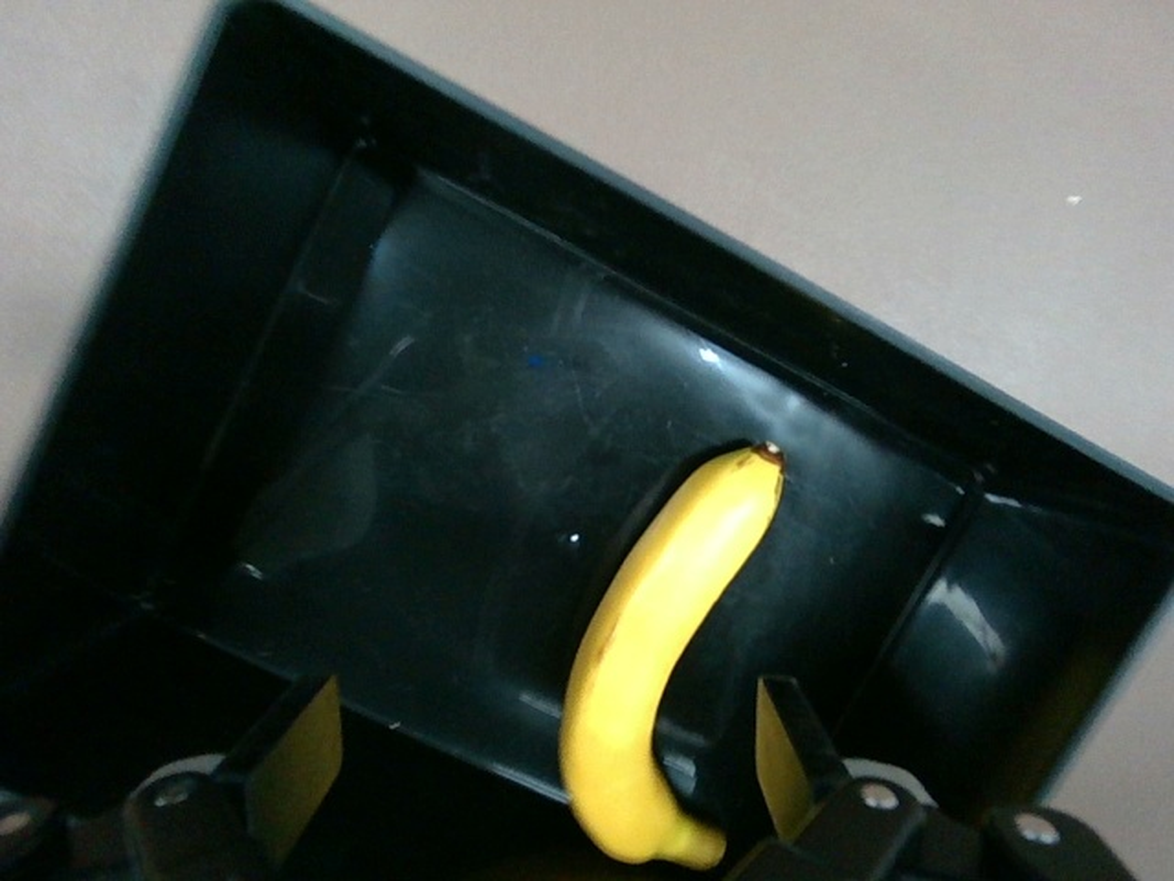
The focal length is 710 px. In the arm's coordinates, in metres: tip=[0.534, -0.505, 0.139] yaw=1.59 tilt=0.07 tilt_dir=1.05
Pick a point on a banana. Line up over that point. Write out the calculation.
Banana: pixel (657, 683)
Going straight down, the gripper lands at: (550, 554)
Gap right in the image ≈ 0.041 m
Gap up in the image ≈ -0.044 m
Image right, in the arm's axes = (cos(yaw), sin(yaw)) = (cos(1.59), sin(1.59)) = (-0.019, 1.000)
Image up, in the arm's axes = (-sin(yaw), cos(yaw)) = (-1.000, -0.019)
Move = gap right × image right + gap up × image up = 0.041 × (-0.019, 1.000) + (-0.044) × (-1.000, -0.019) = (0.043, 0.042) m
New position = tip + move = (0.534, -0.505) + (0.043, 0.042) = (0.577, -0.463) m
Distance to move = √(0.043² + 0.042²) = 0.060 m
Lined up before the move (within 0.02 m)? 0.060 ≥ 0.02, so no
